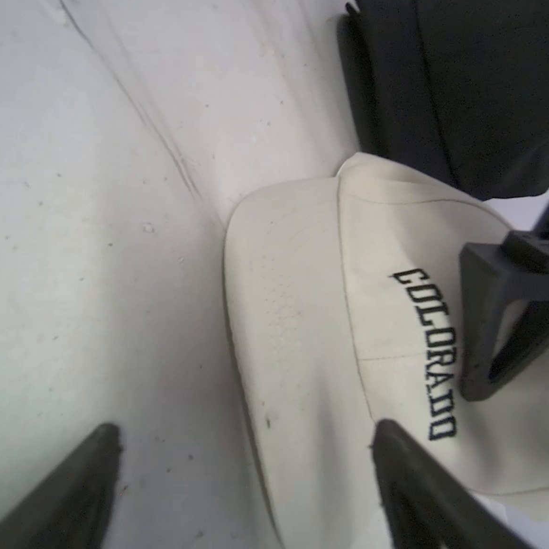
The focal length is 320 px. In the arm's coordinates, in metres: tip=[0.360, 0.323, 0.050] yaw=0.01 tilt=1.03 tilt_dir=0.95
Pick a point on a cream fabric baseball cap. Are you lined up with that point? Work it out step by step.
Cream fabric baseball cap: pixel (359, 334)
Going straight down, the gripper lands at: (182, 424)
Offset right in the image ≈ 0.085 m
Offset up in the image ≈ 0.034 m
Image right, in the arm's axes = (cos(yaw), sin(yaw)) = (cos(0.01), sin(0.01)) = (1.000, 0.010)
Image up, in the arm's axes = (-sin(yaw), cos(yaw)) = (-0.010, 1.000)
Move = offset right * image right + offset up * image up = 0.085 * (1.000, 0.010) + 0.034 * (-0.010, 1.000) = (0.085, 0.035) m
Goal = tip + move = (0.360, 0.323) + (0.085, 0.035) = (0.445, 0.358) m
Length of the move = sqrt(0.085^2 + 0.035^2) = 0.092 m
Lined up (within 0.02 m)? 0.092 >= 0.02, so no
